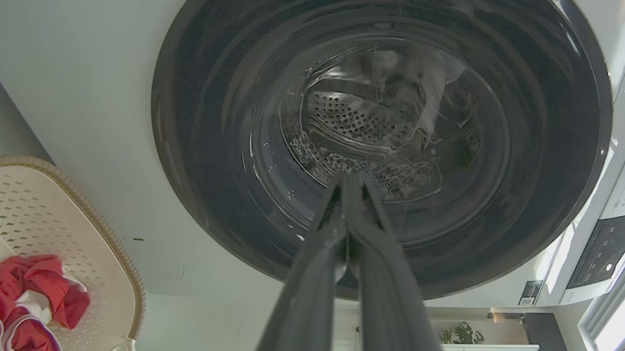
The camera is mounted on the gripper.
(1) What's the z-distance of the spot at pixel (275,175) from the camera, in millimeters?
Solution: 450 mm
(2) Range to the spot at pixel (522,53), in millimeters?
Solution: 288 mm
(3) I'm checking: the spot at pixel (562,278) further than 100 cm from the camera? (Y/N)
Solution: N
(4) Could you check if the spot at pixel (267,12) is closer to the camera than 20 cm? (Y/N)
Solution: N
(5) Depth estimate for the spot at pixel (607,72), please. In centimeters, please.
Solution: 27.5 cm
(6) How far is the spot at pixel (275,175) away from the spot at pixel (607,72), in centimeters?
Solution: 38.2 cm
